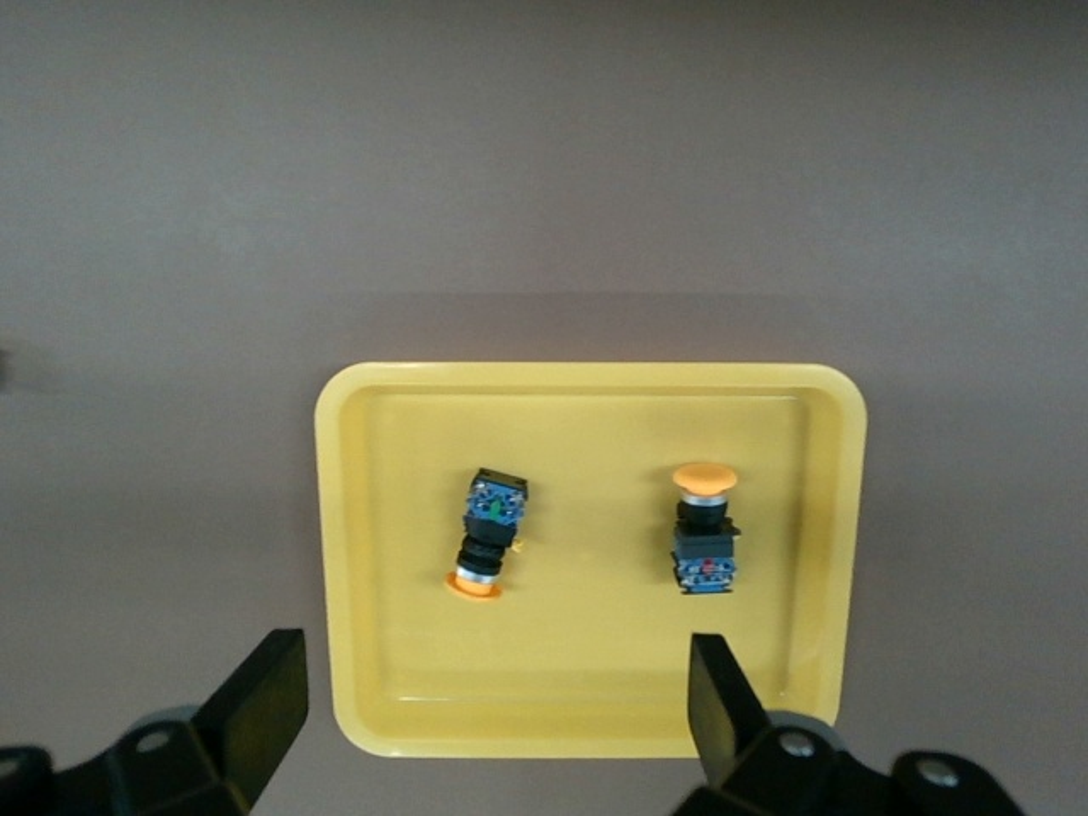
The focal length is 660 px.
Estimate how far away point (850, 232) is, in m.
0.402
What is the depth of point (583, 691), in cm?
45.6
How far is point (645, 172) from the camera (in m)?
0.396
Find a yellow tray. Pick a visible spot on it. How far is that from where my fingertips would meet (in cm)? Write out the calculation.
Where the fingertips would meet: pixel (504, 650), depth ≈ 16.4 cm
Yellow tray: pixel (568, 667), depth ≈ 45.3 cm
Ahead = object depth - fingertip depth = 45.3 - 16.4 = 28.9 cm
Right of the fingertips ≈ 2.5 cm
Down from the fingertips ≈ 11.7 cm
Distance = √(ahead² + right² + down²) = √(28.9² + 2.5² + 11.7²) = 31.3 cm
